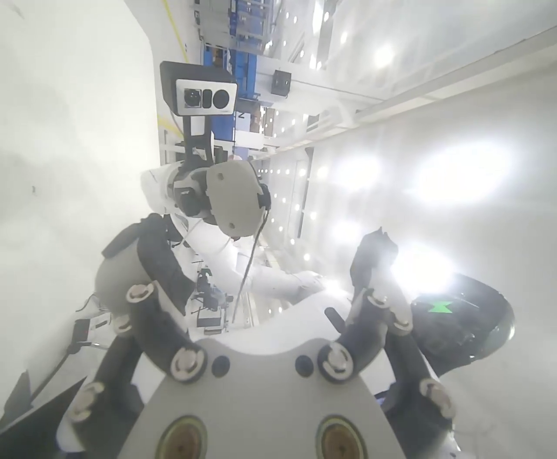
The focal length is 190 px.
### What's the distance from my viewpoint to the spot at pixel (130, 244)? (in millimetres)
Roughly 89 mm.

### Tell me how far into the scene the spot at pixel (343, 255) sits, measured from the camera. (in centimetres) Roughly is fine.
Roughly 395 cm.

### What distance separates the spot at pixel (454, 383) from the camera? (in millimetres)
Roughly 2185 mm.

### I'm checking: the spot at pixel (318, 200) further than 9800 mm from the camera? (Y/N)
N.

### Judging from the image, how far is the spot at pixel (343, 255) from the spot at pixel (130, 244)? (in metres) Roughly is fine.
Roughly 4.22 m.

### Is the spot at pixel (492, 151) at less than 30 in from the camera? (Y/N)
N.

